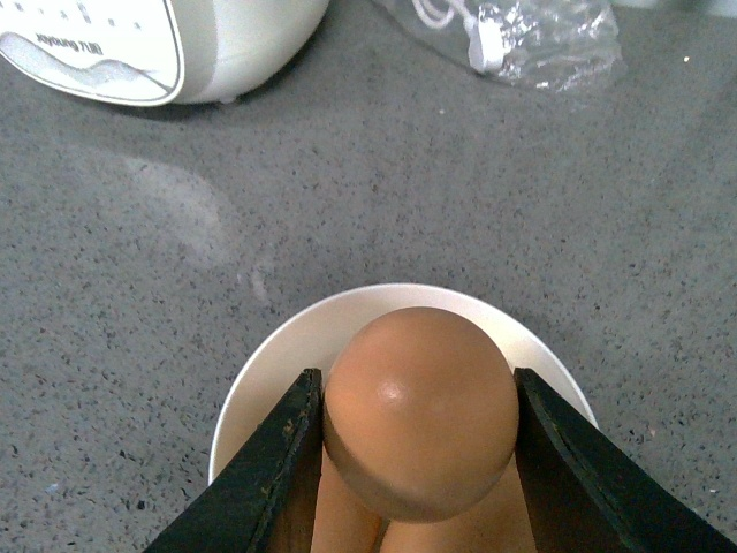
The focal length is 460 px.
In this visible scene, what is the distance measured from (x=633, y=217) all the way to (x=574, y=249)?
0.05m

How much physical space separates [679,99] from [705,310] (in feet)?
0.61

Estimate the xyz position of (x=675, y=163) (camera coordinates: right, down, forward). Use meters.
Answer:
(0.192, -0.075, 0.284)

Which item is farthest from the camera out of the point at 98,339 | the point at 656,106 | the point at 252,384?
the point at 656,106

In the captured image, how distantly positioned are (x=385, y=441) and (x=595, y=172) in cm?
25.6

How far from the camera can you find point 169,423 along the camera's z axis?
189mm

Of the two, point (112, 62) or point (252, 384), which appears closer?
point (252, 384)

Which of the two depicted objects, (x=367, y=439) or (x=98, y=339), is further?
(x=98, y=339)

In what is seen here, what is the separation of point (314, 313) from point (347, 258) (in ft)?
0.26

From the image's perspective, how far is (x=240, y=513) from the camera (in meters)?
0.06

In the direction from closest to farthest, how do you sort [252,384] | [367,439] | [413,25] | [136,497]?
[367,439]
[252,384]
[136,497]
[413,25]

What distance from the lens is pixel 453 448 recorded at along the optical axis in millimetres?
84

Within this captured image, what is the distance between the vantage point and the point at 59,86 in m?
0.29

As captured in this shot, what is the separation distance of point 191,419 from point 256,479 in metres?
0.14

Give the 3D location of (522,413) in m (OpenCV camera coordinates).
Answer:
(0.029, 0.025, 0.087)

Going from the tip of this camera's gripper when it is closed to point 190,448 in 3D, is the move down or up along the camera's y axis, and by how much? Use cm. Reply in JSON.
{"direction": "down", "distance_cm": 4.4}

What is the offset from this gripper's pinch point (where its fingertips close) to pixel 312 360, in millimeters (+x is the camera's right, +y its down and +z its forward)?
(-29, 6, 69)

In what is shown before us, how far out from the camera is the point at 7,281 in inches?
9.13

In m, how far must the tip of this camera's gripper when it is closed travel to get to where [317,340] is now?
0.07

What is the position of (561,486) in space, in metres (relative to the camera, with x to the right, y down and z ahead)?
(0.030, 0.032, 0.072)

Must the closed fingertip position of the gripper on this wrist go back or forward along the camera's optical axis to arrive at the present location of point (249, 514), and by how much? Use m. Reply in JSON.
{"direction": "back", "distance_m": 0.039}

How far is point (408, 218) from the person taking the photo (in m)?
0.26

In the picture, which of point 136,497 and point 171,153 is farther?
point 171,153

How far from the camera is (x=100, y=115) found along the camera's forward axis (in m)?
0.31

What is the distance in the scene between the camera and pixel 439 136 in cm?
29.9

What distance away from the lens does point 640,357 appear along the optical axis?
8.08 inches

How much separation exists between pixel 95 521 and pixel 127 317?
0.09 metres
